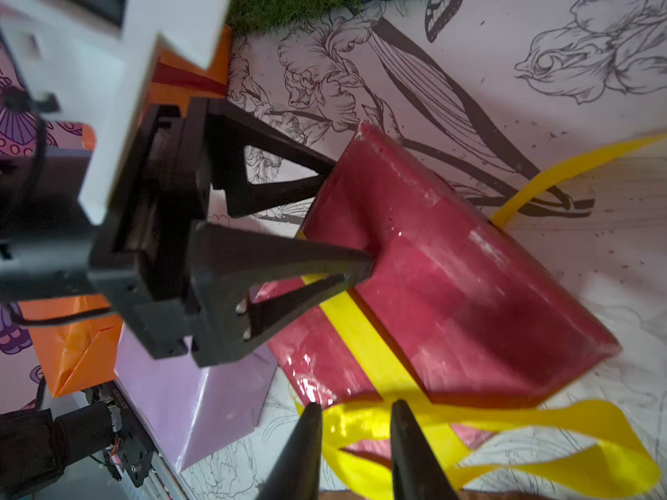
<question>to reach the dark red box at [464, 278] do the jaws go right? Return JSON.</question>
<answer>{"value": true}</answer>
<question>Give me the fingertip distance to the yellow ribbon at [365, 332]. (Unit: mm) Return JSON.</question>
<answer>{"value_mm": 50}</answer>
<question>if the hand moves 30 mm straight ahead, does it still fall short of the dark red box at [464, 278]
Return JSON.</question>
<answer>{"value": true}</answer>
